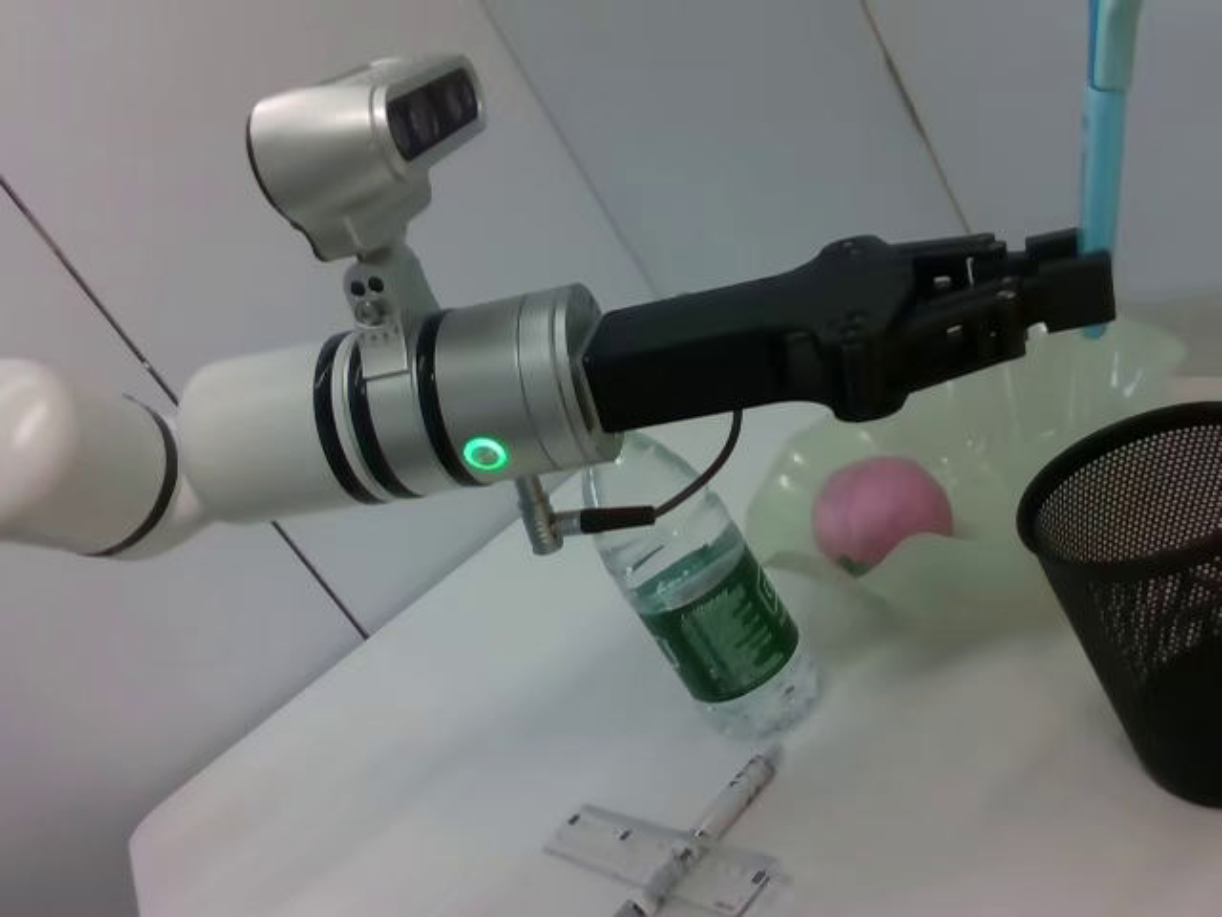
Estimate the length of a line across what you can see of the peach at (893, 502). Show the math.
Actual size ≈ 6.6 cm
Endpoints: (814, 537), (938, 483)
Size in pixels = sqrt((938 - 814)^2 + (537 - 483)^2) = 135 px
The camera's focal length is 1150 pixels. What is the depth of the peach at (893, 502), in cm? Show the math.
Depth = focal length * actual size / size in pixels = 1150 * 6.6 / 135 = 56.2 cm
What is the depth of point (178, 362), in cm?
86.7
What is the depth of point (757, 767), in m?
0.508
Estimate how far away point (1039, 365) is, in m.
0.620
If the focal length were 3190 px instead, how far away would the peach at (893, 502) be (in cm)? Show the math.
Depth = focal length * actual size / size in pixels = 3190 * 6.6 / 135 = 156.0 cm
